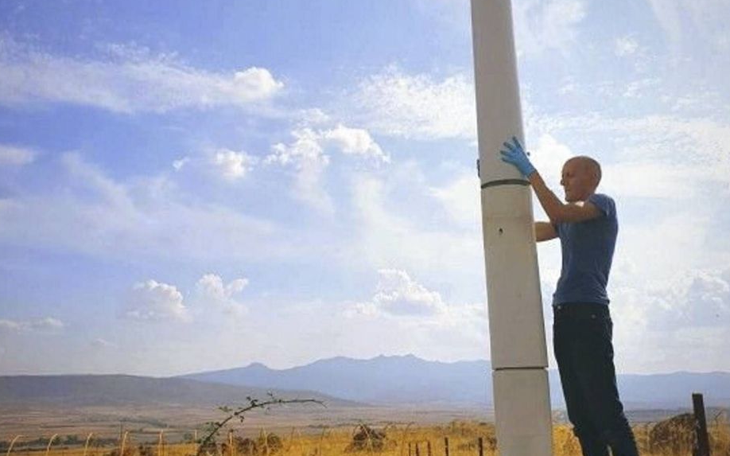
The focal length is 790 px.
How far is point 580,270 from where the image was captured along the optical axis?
663 cm

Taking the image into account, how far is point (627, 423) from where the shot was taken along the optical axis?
20.8 ft

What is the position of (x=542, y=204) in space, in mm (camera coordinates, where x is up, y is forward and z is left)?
(204, 6819, -1525)

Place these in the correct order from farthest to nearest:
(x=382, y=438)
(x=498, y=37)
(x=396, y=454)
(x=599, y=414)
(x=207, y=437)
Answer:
(x=382, y=438) → (x=396, y=454) → (x=207, y=437) → (x=498, y=37) → (x=599, y=414)

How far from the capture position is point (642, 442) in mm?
18242

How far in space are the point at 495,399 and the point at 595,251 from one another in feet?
5.21

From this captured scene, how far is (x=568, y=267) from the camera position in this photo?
22.2ft

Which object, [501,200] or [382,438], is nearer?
[501,200]

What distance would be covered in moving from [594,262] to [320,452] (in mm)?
11734

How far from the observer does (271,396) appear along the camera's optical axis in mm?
9793

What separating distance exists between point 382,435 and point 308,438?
8.95 meters

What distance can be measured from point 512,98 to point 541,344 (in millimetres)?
2318

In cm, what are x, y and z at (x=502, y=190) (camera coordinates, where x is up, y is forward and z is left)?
(34, 717, -125)

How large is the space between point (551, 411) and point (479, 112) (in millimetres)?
2831

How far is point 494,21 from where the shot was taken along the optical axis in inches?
307

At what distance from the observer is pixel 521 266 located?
279 inches

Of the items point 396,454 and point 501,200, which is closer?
point 501,200

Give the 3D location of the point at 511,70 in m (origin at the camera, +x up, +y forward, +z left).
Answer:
(1.51, 7.64, -1.41)

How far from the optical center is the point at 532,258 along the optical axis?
7.16 meters

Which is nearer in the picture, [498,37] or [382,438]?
[498,37]

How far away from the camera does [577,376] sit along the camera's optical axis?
6.55m

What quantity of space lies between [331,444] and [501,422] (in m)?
14.8

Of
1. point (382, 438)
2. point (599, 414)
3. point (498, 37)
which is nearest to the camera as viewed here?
point (599, 414)
